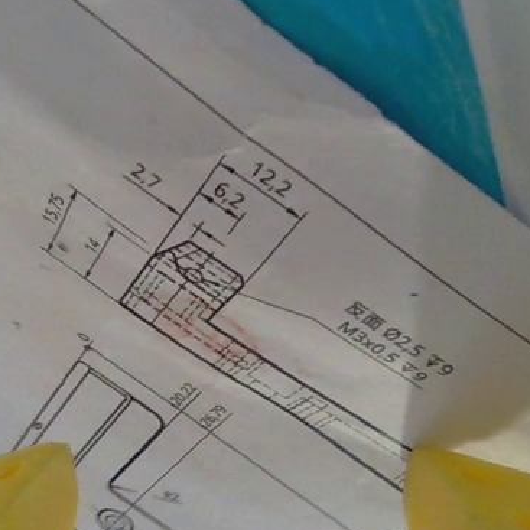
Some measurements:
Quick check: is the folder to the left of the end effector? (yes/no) No
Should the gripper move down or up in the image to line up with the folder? Up
